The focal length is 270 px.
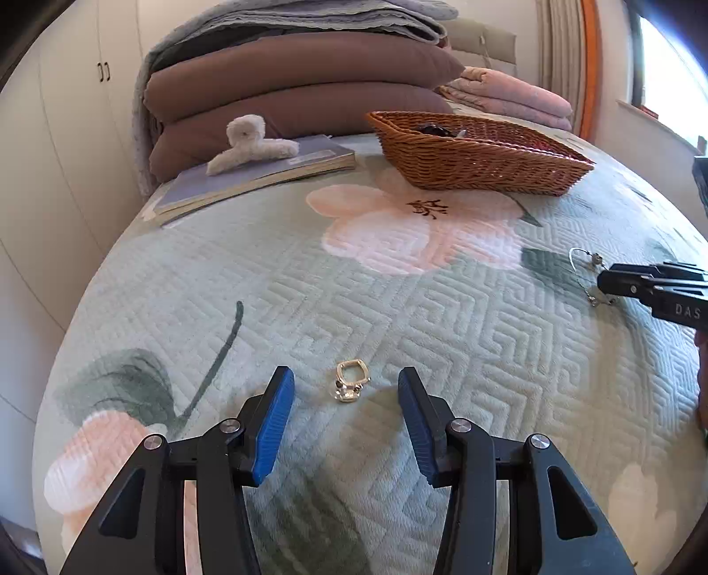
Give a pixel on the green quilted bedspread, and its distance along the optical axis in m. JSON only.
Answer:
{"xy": [398, 310], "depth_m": 0.153}

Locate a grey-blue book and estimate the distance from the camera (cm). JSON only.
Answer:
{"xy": [248, 177], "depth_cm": 29.4}

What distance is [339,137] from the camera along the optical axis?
0.434 meters

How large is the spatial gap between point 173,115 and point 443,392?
1.888 ft

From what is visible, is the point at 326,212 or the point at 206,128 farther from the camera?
the point at 206,128

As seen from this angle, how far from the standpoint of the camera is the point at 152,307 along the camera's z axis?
171 mm

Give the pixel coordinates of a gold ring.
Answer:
(351,386)

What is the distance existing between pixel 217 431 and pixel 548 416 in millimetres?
144

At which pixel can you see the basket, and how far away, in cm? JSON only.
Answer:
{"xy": [478, 164], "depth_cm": 22.1}

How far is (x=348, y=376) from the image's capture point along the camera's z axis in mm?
128

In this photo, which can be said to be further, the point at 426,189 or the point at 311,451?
the point at 426,189

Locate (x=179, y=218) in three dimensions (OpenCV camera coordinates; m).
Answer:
(-0.201, -0.100, 0.270)

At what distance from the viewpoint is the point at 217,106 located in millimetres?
357

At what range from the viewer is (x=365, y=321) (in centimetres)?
15.0

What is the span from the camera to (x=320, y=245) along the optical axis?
7.87 inches

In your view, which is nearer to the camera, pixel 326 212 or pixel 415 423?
pixel 415 423

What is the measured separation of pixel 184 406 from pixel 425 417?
0.119 m

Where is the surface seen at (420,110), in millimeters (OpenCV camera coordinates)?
(137, -366, 415)

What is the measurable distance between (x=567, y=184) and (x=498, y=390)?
1.013ft

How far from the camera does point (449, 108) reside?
428mm

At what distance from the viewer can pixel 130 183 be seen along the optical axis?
0.807 meters
